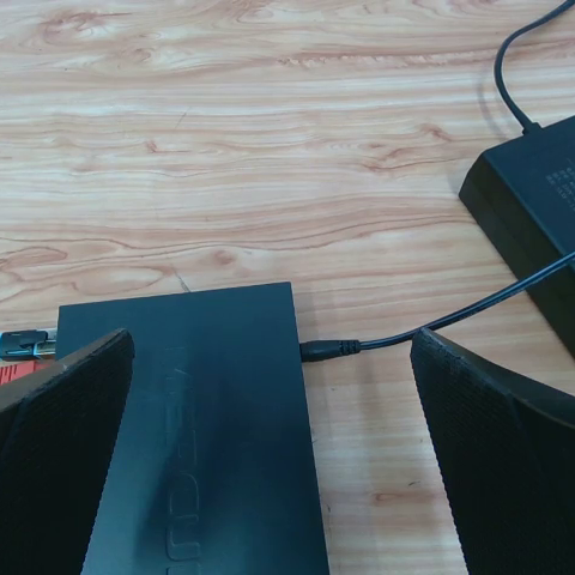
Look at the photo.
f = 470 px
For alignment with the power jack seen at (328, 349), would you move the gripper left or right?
right
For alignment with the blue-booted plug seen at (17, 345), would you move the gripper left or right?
left
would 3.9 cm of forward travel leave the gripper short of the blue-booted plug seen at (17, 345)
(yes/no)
No.
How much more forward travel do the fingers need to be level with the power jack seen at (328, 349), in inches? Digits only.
0.9
